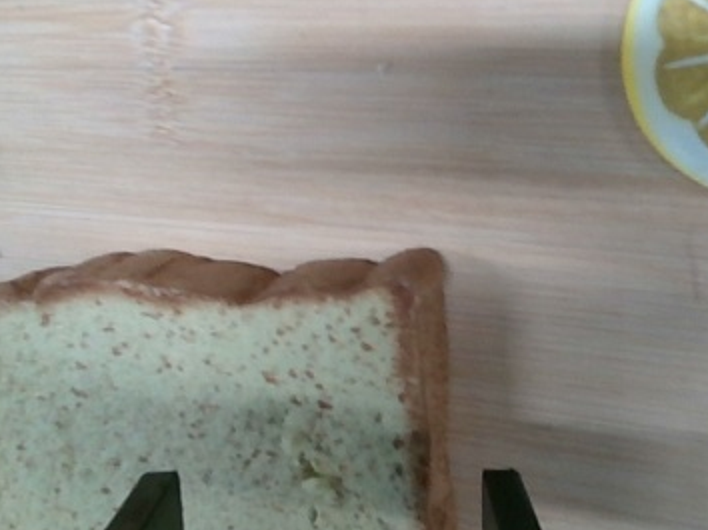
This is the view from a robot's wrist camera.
1. Checking: how far is point (469, 363) from my camera right now? Measure in mm.
183 mm
2. Checking: how far is point (611, 495) from my camera right now? Measure in mm.
181 mm
3. Checking: how far is point (381, 169) from my camera right now? Measure in mm.
175 mm
4. Checking: how far is point (141, 299) from my camera right now? Measure in mm.
190 mm
